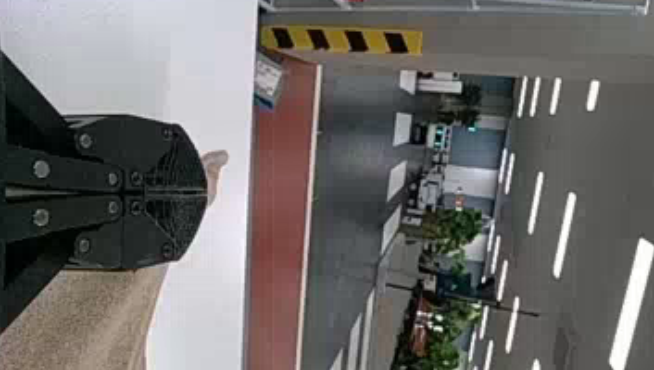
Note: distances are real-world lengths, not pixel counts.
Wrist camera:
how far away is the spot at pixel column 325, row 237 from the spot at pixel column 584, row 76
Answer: Estimated: 2.35 m.
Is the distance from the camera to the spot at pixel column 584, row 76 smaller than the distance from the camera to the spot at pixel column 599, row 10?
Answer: no
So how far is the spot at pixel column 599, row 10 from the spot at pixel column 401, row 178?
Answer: Just about 6.44 m.
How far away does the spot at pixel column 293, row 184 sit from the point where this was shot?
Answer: 2.80 m from the camera.
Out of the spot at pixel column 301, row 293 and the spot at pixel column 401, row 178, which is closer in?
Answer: The spot at pixel column 301, row 293, I think.
